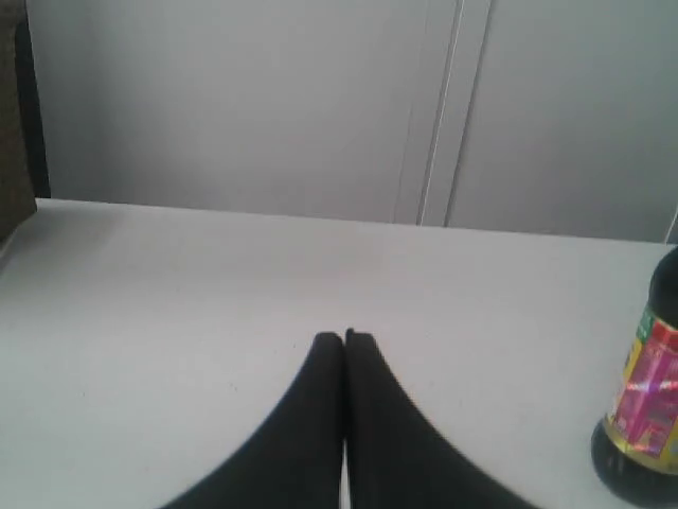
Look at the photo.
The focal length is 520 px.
Q: The bottle sideways from the fingers: how far in inches? Answer in a sentence.
A: The horizontal offset in the image from the tool tip to the bottle is 7.5 in right.
